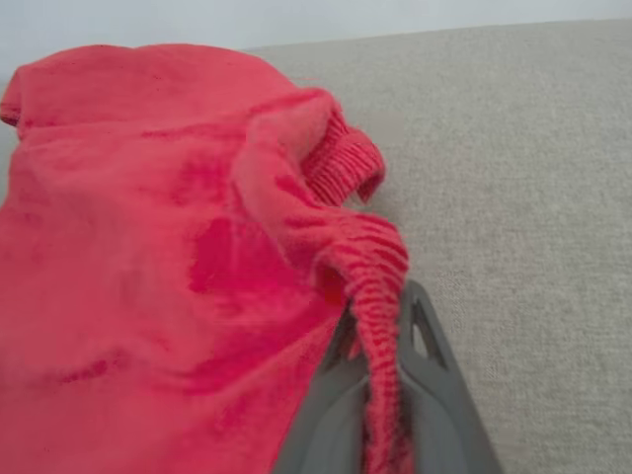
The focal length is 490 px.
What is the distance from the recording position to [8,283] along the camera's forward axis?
22.0 cm

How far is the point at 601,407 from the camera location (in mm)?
133

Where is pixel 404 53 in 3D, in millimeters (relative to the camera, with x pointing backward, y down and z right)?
(-351, -135, 64)

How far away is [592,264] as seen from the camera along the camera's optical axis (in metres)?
0.17

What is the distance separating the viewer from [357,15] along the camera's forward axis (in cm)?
58.0

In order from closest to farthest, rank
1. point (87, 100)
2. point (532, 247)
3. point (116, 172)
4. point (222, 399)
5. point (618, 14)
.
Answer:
point (222, 399)
point (532, 247)
point (116, 172)
point (87, 100)
point (618, 14)

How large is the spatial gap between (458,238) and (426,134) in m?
0.08

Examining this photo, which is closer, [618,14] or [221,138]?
[221,138]

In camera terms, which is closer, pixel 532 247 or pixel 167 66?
pixel 532 247

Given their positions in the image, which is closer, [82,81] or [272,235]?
[272,235]

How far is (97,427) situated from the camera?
0.537ft

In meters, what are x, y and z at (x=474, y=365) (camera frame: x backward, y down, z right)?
(-0.153, 0.043, 0.052)

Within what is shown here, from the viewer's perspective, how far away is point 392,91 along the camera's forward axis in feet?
0.98

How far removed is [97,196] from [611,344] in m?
0.19

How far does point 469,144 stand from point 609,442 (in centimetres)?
15.4

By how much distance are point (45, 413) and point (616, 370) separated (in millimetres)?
186

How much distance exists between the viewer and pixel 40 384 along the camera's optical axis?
18.0 centimetres

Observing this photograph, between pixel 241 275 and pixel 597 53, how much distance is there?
27.6cm

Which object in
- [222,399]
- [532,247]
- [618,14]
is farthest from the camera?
[618,14]

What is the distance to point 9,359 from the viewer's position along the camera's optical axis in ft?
0.62

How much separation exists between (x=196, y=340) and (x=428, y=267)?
0.285 feet

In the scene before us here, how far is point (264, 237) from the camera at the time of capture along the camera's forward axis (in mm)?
166

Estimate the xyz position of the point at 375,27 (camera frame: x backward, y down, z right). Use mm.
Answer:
(-584, -254, 72)
